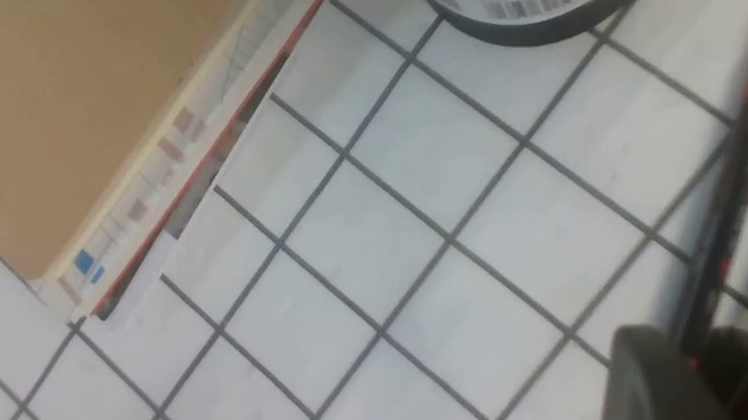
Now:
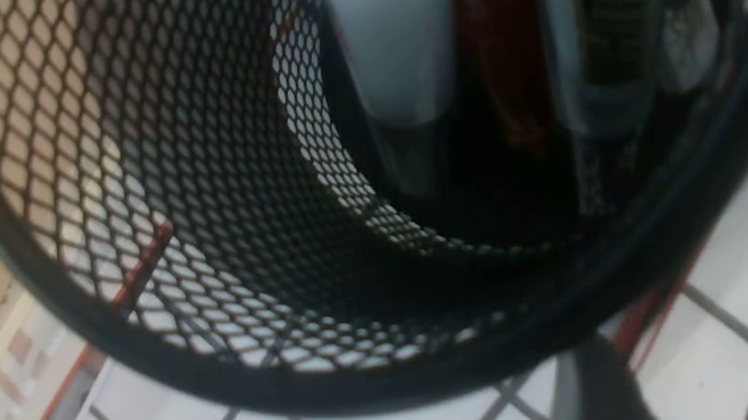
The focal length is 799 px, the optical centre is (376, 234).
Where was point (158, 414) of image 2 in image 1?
[271, 185]
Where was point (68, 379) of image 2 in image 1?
[213, 149]
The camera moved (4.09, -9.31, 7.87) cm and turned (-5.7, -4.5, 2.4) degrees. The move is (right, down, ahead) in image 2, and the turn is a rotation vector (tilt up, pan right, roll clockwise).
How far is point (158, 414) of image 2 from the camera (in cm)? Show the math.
Same point in image 1: (271, 185)
Lens distortion: small
Without the rotation = (271, 185) rotated by (5.7, 4.5, -2.4) degrees = (330, 108)
Parallax in y = 108 - 414 = -306 px
Pixels from centre = 108 - 234 = -126 px
Depth = (focal length · move down - pixels from centre · move ahead) / parallax = (799 · (-9.31) - (-126) · 7.87) / (-306) = (-7438.69 - (-991.62)) / (-306) = -6447.07 / (-306) = 21.1 cm
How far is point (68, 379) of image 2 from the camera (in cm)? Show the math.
Same point in image 1: (213, 149)
Lens distortion: small
Without the rotation = (213, 149) rotated by (5.7, 4.5, -2.4) degrees = (270, 75)
Parallax in y = 75 - 379 = -304 px
Pixels from centre = 75 - 234 = -159 px
Depth = (focal length · move down - pixels from centre · move ahead) / parallax = (799 · (-9.31) - (-159) · 7.87) / (-304) = (-7438.69 - (-1251.33)) / (-304) = -6187.36 / (-304) = 20.4 cm
